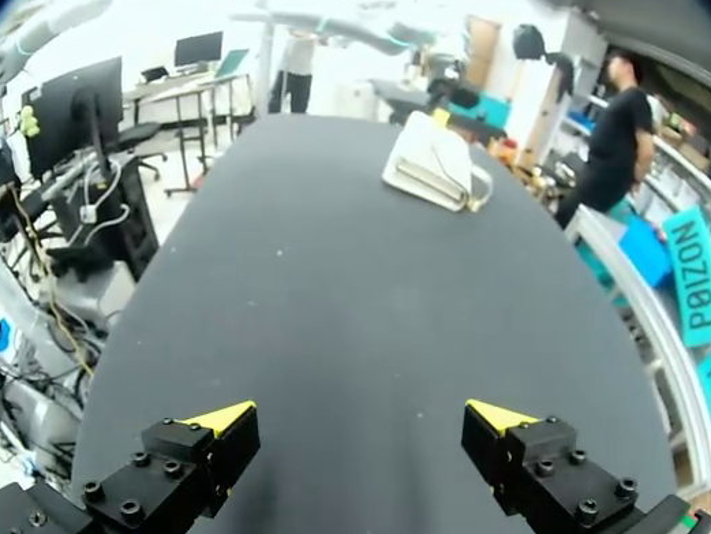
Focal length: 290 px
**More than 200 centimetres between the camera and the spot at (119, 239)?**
no

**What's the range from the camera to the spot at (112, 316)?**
Maybe 75 centimetres.

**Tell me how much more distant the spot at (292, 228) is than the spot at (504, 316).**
Roughly 5 centimetres farther from the camera.

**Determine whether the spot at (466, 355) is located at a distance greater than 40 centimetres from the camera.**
no

